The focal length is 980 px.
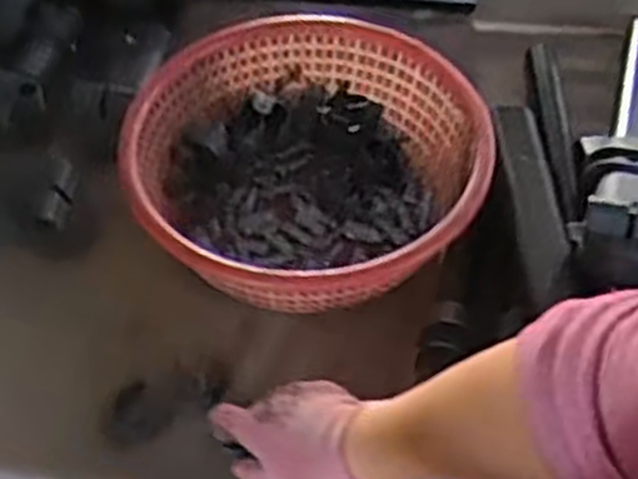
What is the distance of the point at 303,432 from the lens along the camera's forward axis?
657mm

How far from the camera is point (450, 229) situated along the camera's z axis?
771 millimetres

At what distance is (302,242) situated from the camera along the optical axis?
0.866 m

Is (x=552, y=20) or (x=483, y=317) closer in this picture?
(x=483, y=317)

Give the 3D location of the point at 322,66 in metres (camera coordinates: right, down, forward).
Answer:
(0.003, -0.163, 0.936)

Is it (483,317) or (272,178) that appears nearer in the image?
(483,317)

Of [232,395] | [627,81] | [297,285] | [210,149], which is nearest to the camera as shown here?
[297,285]

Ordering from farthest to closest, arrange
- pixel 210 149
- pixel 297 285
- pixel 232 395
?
pixel 210 149 > pixel 232 395 > pixel 297 285

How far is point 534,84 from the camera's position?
3.116ft

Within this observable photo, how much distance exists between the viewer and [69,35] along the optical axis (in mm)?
978

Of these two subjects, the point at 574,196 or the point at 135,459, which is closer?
the point at 135,459

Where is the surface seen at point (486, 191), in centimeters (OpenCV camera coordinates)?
(13.4, -3.8, 80.2)

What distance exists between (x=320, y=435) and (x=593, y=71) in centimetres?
54.2

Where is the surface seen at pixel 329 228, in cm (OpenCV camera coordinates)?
(0.9, -1.0, 86.8)

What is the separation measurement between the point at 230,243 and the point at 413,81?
224mm

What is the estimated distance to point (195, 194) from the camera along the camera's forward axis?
0.876m

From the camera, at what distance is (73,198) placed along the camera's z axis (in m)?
0.838

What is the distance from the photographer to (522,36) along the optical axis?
105.2 centimetres

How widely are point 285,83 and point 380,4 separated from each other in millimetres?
185

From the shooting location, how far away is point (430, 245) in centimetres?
76.0

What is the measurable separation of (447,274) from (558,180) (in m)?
0.130

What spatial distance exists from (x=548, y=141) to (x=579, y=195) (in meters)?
0.064

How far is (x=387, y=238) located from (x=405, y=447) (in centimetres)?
32.7
